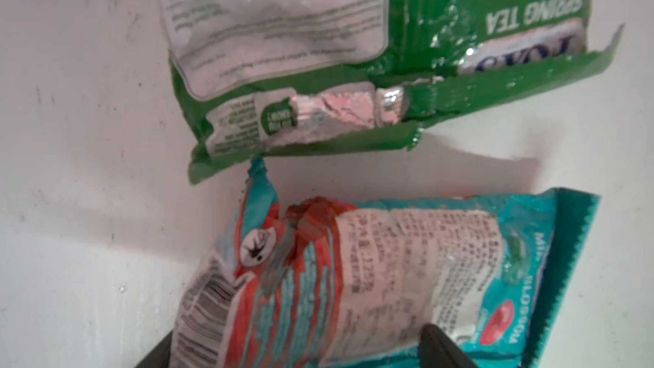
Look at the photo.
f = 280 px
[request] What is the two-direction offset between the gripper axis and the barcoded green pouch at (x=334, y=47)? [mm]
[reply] You'd move 10 millimeters to the right and 86 millimeters up.
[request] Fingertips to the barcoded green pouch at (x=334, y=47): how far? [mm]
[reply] I estimate 88 millimeters.
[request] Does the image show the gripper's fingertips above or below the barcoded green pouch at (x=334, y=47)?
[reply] In the image, the gripper's fingertips are below the barcoded green pouch at (x=334, y=47).
